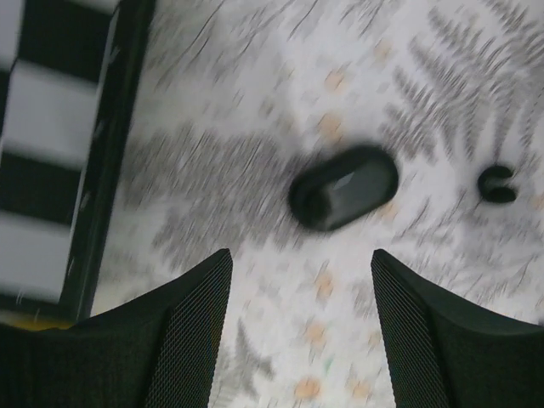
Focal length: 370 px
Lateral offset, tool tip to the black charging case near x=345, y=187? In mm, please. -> right by 22 millimetres
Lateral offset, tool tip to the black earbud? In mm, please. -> right by 122 millimetres
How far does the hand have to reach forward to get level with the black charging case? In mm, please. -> 52 millimetres
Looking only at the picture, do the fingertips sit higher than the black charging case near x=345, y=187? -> no
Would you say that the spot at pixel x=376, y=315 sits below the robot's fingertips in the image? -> yes
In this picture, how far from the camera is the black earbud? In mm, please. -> 229 millimetres
